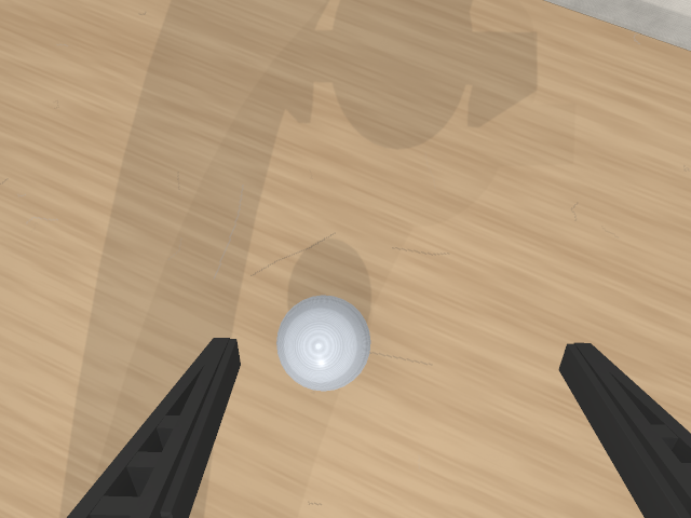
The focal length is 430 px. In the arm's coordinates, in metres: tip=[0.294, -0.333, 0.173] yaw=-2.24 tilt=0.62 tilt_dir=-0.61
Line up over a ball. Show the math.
Ball: pixel (323, 342)
Spot straight below the gripper: (384, 329)
Offset right in the picture: about -0.023 m
Offset up in the picture: about -0.003 m
Picture right, in the arm's axes = (cos(yaw), sin(yaw)) = (cos(-2.24), sin(-2.24)) = (-0.620, -0.784)
Picture up, in the arm's axes = (-sin(yaw), cos(yaw)) = (0.784, -0.620)
Move = offset right * picture right + offset up * picture up = -0.023 * (-0.620, -0.784) + (-0.003) * (0.784, -0.620) = (0.012, 0.020) m
Target = tip + move = (0.294, -0.333) + (0.012, 0.020) = (0.306, -0.313) m
Length of the move = sqrt(0.012^2 + 0.020^2) = 0.023 m
Already lined up (within 0.02 m)? 0.023 >= 0.02, so no
